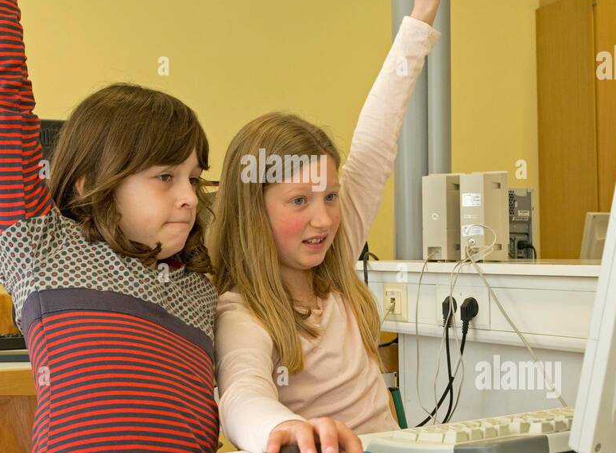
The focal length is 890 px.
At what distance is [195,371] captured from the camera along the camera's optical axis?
3.90 feet

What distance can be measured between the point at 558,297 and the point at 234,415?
105 cm

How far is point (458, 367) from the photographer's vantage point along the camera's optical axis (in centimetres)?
223

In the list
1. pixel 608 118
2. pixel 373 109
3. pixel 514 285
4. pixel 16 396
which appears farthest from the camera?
pixel 608 118

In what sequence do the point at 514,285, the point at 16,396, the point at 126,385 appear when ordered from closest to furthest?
the point at 126,385, the point at 16,396, the point at 514,285

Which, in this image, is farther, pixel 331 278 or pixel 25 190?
pixel 331 278

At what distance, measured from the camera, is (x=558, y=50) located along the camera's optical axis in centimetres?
418

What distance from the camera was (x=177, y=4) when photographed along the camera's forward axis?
12.0 feet

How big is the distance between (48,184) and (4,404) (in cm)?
34

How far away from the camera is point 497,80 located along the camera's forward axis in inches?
167

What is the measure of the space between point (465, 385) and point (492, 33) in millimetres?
2394

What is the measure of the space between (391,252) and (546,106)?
1077 mm

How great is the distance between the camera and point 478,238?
236 centimetres

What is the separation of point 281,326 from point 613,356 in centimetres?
61

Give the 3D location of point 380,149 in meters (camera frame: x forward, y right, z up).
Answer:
(1.65, 0.13, 0.14)

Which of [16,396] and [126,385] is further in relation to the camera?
[16,396]

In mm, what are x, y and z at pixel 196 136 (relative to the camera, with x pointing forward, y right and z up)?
(1358, -170, 138)

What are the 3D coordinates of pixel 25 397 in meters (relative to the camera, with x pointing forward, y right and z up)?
(1.37, -0.44, -0.27)

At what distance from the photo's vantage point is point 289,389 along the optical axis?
1.38m

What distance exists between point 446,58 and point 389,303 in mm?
847

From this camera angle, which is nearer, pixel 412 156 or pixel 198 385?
pixel 198 385

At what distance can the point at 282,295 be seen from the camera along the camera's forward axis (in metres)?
1.40

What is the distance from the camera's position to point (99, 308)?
3.82ft
